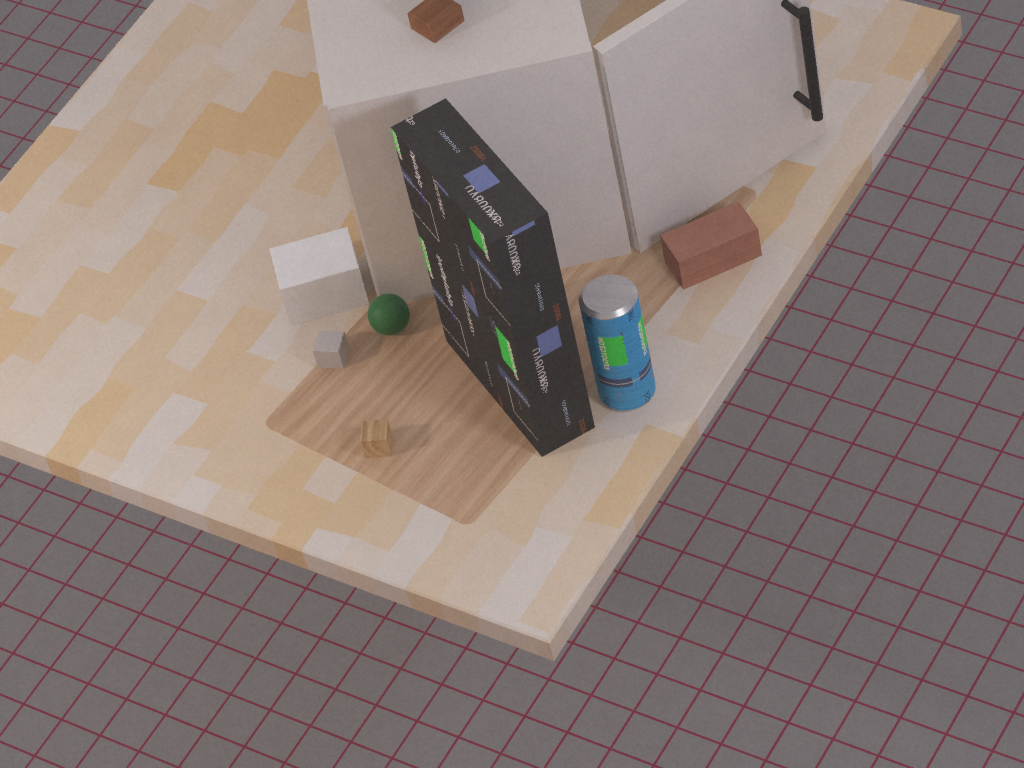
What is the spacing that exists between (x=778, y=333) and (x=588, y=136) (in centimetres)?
95.7

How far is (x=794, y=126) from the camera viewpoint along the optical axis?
3239mm

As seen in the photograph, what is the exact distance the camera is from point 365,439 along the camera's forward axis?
3.08 meters

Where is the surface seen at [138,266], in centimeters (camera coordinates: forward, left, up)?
(330.7, 36.5, 11.5)

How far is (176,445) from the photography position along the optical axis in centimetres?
314.6

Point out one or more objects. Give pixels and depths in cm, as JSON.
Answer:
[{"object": "can", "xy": [617, 342], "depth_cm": 301.0}, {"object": "box", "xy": [494, 275], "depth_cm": 289.5}]

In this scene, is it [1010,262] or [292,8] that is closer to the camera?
[292,8]

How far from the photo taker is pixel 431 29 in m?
3.04

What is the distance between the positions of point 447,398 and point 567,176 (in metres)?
0.23

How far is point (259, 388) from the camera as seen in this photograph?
125.05 inches

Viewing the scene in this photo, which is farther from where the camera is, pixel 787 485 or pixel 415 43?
pixel 787 485

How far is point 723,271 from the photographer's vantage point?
3177mm

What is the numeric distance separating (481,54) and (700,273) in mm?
308

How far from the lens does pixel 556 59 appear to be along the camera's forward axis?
3.02 metres

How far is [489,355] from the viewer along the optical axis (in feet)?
10.02

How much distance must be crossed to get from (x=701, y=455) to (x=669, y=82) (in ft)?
2.91

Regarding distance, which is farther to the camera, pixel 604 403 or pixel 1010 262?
pixel 1010 262

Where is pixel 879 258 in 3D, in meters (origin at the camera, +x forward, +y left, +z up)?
(4.055, -0.440, 0.150)
